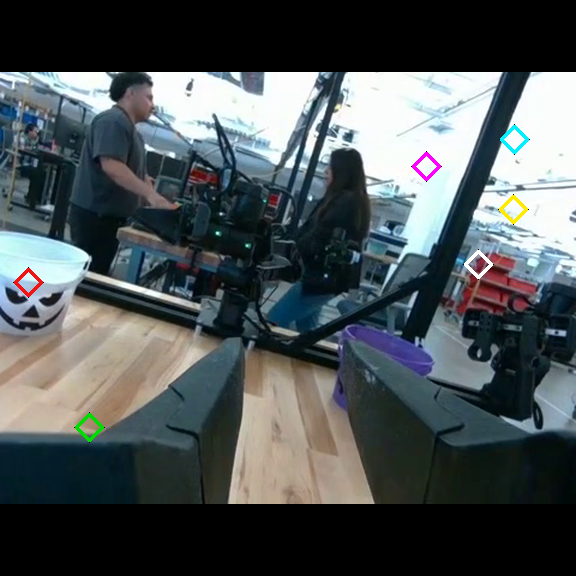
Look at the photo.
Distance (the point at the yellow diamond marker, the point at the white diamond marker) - 0.76 meters
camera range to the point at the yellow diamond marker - 4.71 meters
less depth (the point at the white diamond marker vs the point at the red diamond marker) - the point at the red diamond marker
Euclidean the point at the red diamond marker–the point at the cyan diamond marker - 5.13 meters
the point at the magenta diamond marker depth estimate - 4.76 meters
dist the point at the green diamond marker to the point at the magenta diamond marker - 5.02 meters
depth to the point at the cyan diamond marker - 4.44 meters
